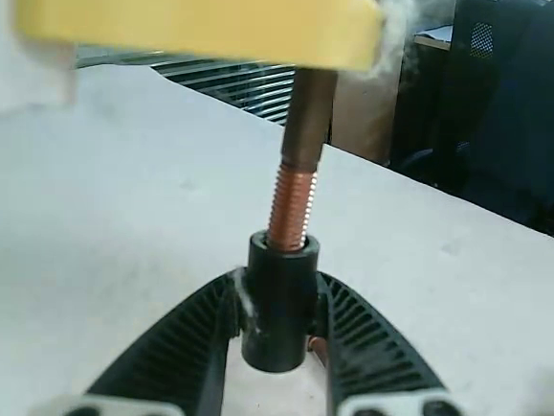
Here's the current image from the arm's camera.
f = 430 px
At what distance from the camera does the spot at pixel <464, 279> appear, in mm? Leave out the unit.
345

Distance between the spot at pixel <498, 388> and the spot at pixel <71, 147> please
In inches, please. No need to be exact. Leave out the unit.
17

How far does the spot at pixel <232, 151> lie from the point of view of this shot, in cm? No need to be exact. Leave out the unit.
49

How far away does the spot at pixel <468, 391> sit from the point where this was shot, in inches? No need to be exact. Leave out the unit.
10

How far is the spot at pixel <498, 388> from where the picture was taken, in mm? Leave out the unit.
261

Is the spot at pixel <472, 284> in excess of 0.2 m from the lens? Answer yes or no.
yes

